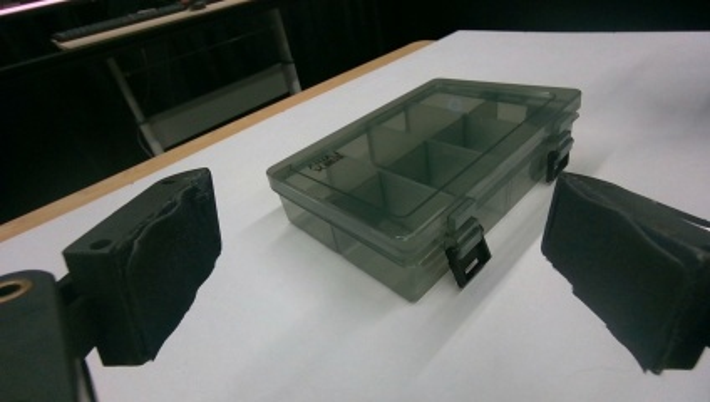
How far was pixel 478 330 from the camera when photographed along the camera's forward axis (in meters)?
0.181

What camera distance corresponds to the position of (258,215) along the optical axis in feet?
0.979

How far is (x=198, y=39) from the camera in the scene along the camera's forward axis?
1.668 metres

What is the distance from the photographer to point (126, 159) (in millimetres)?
1626

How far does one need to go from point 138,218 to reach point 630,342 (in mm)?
99

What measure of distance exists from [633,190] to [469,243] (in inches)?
5.49

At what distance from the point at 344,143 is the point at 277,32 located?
1600 mm

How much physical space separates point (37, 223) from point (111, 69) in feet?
3.965

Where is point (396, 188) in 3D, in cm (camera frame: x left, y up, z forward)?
(-2.6, 0.8, 23.2)

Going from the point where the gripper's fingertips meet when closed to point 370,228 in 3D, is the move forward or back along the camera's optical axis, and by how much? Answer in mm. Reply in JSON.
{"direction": "forward", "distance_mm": 77}

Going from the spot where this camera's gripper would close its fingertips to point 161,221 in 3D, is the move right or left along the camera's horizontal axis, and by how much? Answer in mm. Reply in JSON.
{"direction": "left", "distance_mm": 49}

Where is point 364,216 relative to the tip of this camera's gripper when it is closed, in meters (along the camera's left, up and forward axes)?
(0.005, -0.007, 0.084)

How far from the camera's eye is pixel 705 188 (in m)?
0.235

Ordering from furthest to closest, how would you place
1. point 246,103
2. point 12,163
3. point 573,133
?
point 246,103 > point 12,163 > point 573,133

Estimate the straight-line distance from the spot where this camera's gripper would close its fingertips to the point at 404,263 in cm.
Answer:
7.6

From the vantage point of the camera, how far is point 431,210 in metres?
0.189

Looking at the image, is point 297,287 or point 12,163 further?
point 12,163

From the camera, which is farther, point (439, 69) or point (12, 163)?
point (12, 163)

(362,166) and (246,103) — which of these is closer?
(362,166)

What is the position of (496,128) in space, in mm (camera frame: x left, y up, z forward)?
(-105, 54, 270)

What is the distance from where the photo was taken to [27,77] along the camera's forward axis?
0.828 metres

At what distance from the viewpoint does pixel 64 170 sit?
54.14 inches

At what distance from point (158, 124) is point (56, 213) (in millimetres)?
1304

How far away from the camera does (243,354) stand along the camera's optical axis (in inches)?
7.63

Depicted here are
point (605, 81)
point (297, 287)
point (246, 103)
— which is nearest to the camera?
point (297, 287)

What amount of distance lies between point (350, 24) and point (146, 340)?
2.107 meters

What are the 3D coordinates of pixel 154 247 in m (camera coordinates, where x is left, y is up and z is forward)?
(0.039, -0.009, 0.071)
